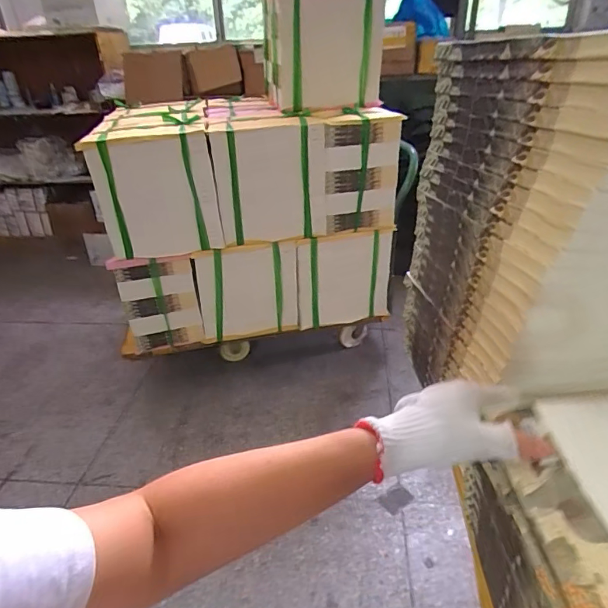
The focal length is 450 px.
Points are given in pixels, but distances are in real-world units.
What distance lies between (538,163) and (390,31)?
2278 millimetres

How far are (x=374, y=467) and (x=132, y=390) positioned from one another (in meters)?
1.766

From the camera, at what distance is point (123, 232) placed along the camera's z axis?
1570 mm

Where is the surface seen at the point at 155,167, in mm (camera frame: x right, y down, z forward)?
(-472, -434, 1442)

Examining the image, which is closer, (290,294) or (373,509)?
(373,509)

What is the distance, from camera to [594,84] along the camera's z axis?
0.329m

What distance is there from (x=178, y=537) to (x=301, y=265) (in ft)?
4.730

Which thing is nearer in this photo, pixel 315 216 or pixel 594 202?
pixel 594 202

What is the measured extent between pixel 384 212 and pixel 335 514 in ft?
3.398

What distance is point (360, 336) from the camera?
211.8 centimetres

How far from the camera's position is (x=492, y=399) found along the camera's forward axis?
0.386m

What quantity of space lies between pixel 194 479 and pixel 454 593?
113.1cm

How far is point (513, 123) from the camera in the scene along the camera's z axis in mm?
408

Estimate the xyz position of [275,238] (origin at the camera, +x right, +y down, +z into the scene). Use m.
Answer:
(-0.104, -0.242, 1.672)

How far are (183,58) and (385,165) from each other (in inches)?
54.10

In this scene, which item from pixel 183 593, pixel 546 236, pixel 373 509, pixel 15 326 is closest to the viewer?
pixel 546 236

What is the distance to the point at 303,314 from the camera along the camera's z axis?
6.004ft

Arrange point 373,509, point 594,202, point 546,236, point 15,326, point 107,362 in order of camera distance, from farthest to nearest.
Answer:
point 15,326 > point 107,362 > point 373,509 > point 546,236 > point 594,202

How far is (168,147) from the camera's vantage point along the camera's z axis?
4.586ft

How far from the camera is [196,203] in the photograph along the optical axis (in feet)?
4.989

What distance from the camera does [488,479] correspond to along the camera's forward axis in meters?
0.385

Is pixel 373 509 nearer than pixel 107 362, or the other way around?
pixel 373 509

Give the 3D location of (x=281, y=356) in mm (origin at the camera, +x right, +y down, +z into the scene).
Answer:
(-105, 244, 2120)
